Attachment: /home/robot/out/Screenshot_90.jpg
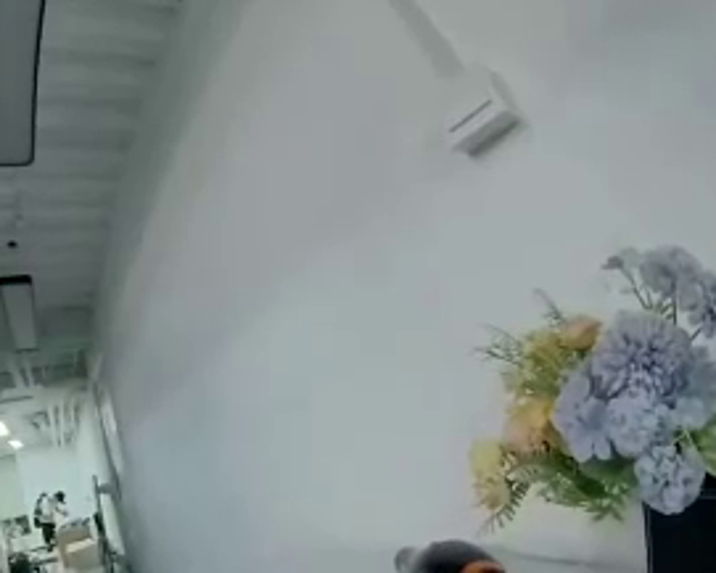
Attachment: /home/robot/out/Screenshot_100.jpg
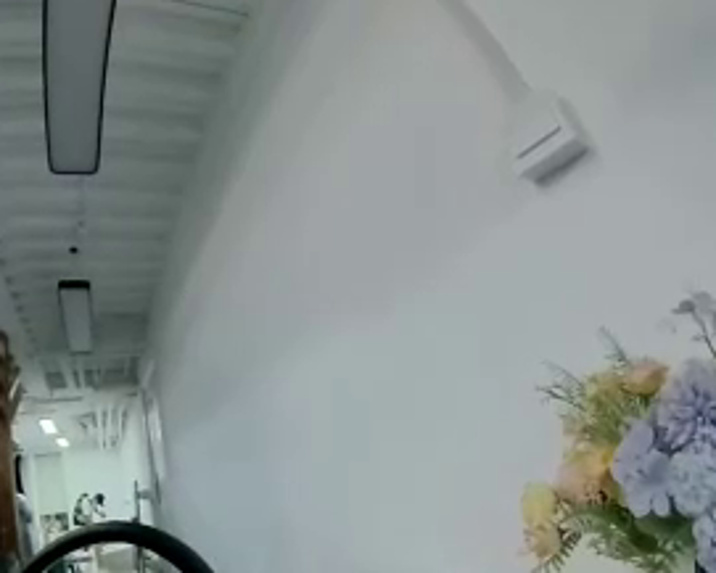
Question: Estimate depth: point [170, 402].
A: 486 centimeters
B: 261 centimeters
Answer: B

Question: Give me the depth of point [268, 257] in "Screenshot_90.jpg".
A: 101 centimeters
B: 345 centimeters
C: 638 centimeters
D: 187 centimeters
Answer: A

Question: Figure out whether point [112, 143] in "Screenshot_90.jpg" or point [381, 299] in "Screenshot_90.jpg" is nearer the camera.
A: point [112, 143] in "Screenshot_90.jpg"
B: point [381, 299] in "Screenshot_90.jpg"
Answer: B

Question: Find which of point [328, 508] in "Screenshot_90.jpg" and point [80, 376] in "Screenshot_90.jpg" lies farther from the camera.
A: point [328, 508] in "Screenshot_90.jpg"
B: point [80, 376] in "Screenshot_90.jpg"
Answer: B

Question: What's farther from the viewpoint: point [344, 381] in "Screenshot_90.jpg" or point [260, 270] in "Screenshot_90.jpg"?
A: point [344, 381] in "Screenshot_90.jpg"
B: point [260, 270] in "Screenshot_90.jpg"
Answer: B

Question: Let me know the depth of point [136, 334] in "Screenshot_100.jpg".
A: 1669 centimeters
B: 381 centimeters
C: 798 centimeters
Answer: B

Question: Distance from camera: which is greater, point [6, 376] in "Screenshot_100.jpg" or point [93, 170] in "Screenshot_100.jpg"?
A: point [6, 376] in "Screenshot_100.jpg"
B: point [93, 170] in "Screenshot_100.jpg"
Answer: A

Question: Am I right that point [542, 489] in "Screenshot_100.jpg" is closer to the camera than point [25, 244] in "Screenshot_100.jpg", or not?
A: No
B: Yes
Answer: B

